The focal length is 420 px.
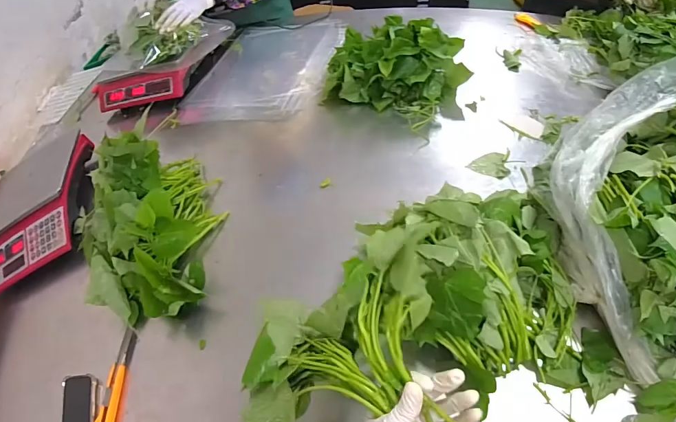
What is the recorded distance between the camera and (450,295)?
0.45 m

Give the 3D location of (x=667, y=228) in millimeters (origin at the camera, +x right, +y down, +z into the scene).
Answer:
(388, 6, 394)

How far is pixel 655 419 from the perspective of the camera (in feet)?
1.22

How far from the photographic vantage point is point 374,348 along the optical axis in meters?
0.35

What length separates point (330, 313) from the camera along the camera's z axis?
0.40 m

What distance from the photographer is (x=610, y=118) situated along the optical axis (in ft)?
1.69

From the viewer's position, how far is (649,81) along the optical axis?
486mm

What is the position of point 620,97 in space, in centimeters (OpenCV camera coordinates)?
(39.1, -18.6, 50.2)

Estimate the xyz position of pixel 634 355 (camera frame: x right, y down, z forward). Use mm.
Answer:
(382, 185, 428)

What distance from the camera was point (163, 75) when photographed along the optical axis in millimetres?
989

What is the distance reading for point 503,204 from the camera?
549mm

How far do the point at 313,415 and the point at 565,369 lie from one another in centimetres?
33.0

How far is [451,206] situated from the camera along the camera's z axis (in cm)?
49.5
